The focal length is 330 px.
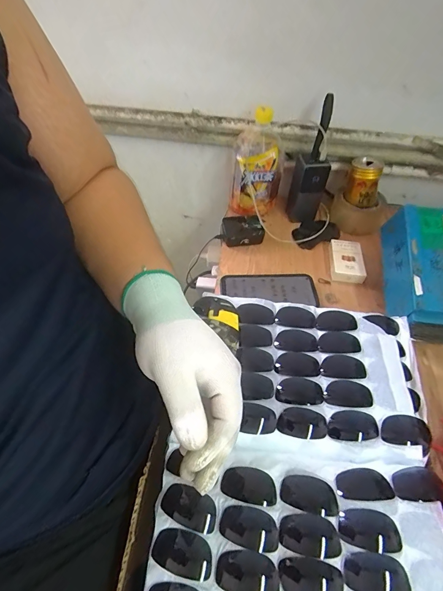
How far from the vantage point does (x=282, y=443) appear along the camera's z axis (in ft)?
1.201

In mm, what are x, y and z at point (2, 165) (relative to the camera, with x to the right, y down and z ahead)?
(-128, -75, 202)

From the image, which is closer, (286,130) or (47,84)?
(47,84)

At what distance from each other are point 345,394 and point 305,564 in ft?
0.603

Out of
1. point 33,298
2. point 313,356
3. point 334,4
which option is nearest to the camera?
point 33,298

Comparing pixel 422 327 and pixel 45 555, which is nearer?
pixel 45 555

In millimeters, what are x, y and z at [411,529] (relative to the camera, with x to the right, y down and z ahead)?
(180, 223, 304)

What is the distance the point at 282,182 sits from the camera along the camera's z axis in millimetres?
717

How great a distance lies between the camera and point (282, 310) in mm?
476

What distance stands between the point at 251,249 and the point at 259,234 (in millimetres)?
32

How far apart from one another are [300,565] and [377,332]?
0.283 meters

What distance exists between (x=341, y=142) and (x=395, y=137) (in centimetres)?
9.8

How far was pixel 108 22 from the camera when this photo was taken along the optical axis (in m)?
0.567

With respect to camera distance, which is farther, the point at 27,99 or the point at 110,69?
the point at 110,69

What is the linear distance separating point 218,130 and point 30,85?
462 millimetres

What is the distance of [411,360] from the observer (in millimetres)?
428

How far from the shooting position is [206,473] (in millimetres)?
239

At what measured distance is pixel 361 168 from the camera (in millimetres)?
636

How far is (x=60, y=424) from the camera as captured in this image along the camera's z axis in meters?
0.257

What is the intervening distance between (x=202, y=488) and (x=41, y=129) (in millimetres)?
290

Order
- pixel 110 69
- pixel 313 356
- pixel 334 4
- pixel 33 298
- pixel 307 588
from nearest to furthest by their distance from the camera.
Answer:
1. pixel 33 298
2. pixel 307 588
3. pixel 313 356
4. pixel 334 4
5. pixel 110 69

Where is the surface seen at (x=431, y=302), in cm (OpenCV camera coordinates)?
(30.0, 1.1, 47.3)

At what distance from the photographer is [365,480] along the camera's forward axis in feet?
1.098
